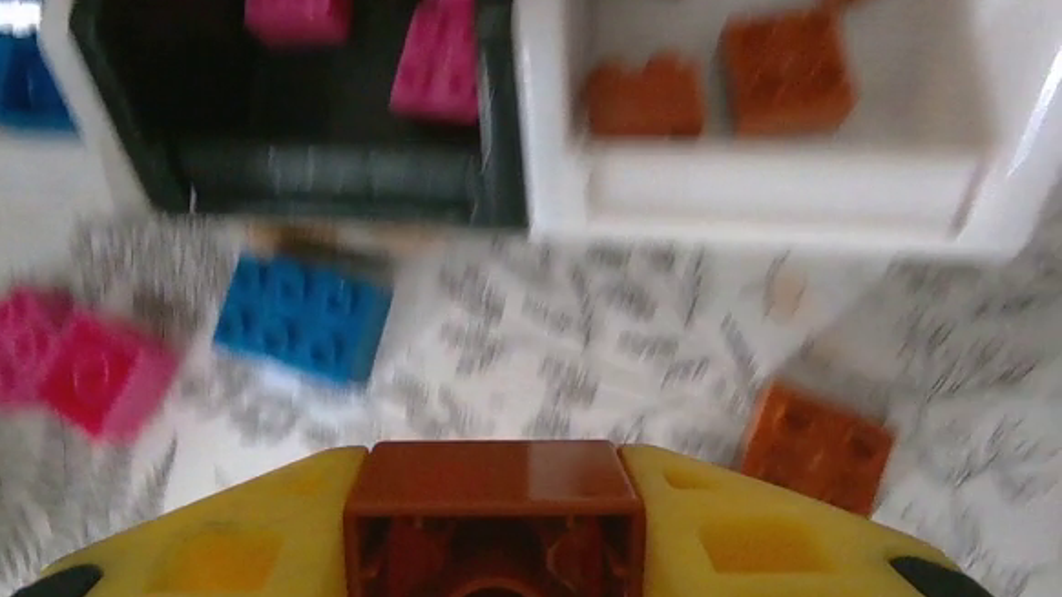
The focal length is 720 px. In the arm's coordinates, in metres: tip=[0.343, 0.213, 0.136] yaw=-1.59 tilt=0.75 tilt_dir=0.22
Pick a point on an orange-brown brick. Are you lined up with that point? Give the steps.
Orange-brown brick: at (493, 517)
Going straight down, the gripper lands at: (492, 484)
Error right in the image ≈ 0.003 m
Error up in the image ≈ -0.002 m
Image right, in the arm's axes = (cos(yaw), sin(yaw)) = (cos(-1.59), sin(-1.59)) = (-0.019, -1.000)
Image up, in the arm's axes = (-sin(yaw), cos(yaw)) = (1.000, -0.019)
Move = error right * image right + error up * image up = 0.003 * (-0.019, -1.000) + (-0.002) * (1.000, -0.019) = (-0.002, -0.003) m
Goal = tip + move = (0.343, 0.213) + (-0.002, -0.003) = (0.341, 0.210) m
Length of the move = sqrt((-0.002)^2 + (-0.003)^2) = 0.004 m
Lined up (within 0.02 m)? 0.004 < 0.02, so yes
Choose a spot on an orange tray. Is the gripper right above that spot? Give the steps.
Orange tray: at (752, 181)
Going straight down, the gripper lands at: (492, 484)
Error right in the image ≈ 0.050 m
Error up in the image ≈ 0.064 m
Image right, in the arm's axes = (cos(yaw), sin(yaw)) = (cos(-1.59), sin(-1.59)) = (-0.019, -1.000)
Image up, in the arm's axes = (-sin(yaw), cos(yaw)) = (1.000, -0.019)
Move = error right * image right + error up * image up = 0.050 * (-0.019, -1.000) + 0.064 * (1.000, -0.019) = (0.063, -0.051) m
Goal = tip + move = (0.343, 0.213) + (0.063, -0.051) = (0.406, 0.162) m
Length of the move = sqrt(0.063^2 + (-0.051)^2) = 0.081 m
Lined up (within 0.02 m)? 0.081 >= 0.02, so no
